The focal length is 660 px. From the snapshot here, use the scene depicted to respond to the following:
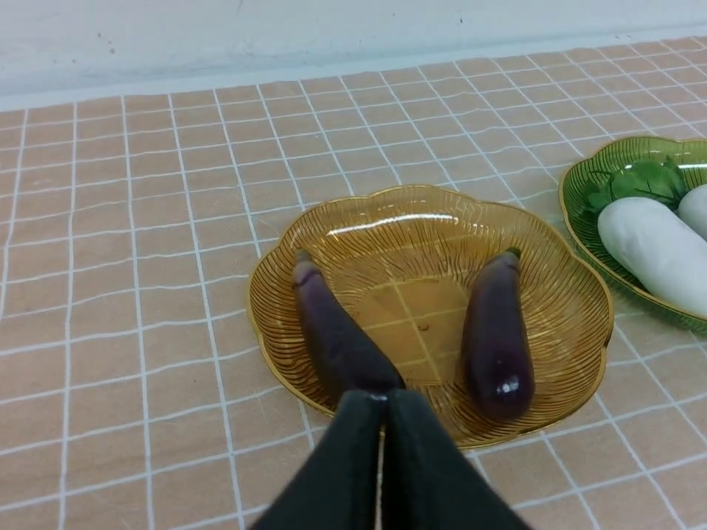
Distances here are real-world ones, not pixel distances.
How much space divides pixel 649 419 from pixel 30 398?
0.40 m

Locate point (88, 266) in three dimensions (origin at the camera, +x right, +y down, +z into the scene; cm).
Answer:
(-20.6, 0.1, 52.6)

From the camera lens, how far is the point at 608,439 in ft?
1.35

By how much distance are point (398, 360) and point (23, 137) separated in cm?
45.1

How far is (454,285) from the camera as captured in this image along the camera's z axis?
507mm

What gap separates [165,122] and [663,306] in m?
0.50

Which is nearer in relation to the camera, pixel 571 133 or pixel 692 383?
pixel 692 383

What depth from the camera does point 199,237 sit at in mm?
552

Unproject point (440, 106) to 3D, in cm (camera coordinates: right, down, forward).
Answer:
(9.3, -17.0, 71.1)

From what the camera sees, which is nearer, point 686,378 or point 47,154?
point 686,378

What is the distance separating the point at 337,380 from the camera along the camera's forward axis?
40.1 cm

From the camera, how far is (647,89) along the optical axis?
73.9cm

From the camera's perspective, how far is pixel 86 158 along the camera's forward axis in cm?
63.4

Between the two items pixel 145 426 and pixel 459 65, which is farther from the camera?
pixel 459 65

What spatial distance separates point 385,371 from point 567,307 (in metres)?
0.16

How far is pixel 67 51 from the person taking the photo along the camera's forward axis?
716mm

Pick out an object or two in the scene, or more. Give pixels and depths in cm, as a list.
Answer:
- radishes (665,258): 49.2 cm
- amber plate (412,214): 52.3 cm

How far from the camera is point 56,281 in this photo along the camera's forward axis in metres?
0.51
